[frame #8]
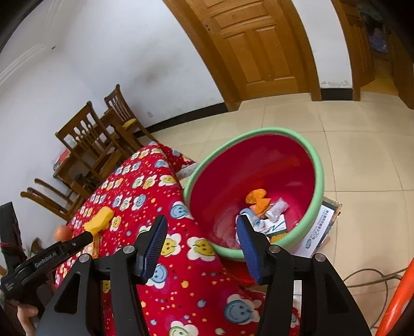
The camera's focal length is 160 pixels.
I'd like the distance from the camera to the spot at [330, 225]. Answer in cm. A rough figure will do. 32 cm
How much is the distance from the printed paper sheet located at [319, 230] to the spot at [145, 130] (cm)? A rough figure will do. 192 cm
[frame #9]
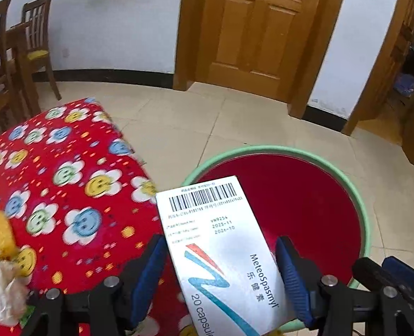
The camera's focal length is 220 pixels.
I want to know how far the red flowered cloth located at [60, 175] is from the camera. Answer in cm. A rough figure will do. 20 cm
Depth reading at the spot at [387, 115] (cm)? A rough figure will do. 195 cm
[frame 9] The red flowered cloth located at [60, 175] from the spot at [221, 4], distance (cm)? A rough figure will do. 158 cm
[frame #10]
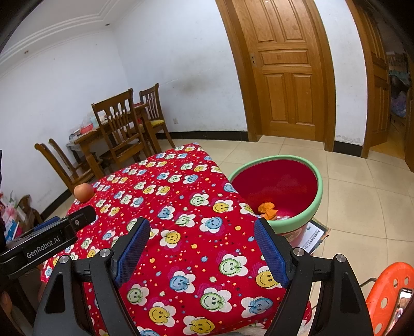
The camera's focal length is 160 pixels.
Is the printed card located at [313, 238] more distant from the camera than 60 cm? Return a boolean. False
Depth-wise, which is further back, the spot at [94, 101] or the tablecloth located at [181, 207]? The spot at [94, 101]
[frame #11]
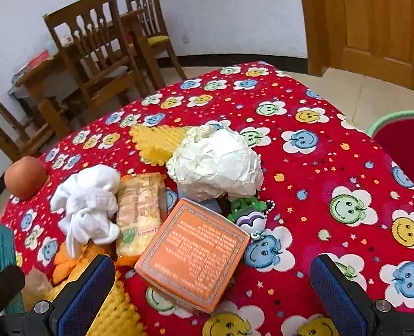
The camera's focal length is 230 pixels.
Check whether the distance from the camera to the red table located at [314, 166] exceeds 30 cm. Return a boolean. False
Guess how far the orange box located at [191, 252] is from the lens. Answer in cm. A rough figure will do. 11 cm
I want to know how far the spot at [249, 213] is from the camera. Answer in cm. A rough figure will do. 16 cm
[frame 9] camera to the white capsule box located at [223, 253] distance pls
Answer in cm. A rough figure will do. 10 cm
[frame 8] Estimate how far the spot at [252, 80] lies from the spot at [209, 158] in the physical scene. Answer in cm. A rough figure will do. 150 cm
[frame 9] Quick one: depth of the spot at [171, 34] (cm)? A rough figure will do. 130 cm
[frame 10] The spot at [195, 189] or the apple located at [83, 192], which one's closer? The spot at [195, 189]
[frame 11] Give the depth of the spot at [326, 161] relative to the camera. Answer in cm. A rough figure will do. 18 cm
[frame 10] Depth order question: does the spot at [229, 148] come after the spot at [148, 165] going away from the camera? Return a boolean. True
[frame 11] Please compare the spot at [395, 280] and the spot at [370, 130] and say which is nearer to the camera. The spot at [395, 280]
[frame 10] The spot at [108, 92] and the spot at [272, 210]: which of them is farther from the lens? The spot at [108, 92]
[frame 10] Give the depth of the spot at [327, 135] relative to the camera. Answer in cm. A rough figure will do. 119 cm
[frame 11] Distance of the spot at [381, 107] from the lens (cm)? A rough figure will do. 106 cm
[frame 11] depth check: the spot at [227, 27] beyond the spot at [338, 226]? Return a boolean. True
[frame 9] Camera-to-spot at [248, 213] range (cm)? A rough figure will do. 11 cm
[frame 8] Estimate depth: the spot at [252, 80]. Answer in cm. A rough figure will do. 138 cm
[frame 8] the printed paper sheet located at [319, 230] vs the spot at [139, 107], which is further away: The spot at [139, 107]
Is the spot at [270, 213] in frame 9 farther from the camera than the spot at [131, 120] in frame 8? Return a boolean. False
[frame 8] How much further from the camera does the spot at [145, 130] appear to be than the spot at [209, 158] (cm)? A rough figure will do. 146 cm
